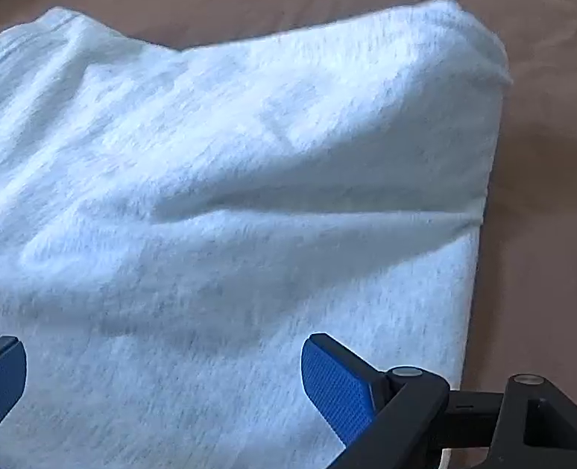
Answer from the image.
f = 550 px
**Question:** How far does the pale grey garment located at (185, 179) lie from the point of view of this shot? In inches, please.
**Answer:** 8.2

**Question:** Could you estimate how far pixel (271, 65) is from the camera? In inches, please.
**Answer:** 10.6

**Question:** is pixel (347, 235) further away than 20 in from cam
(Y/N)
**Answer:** N.

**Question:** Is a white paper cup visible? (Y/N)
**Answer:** N.

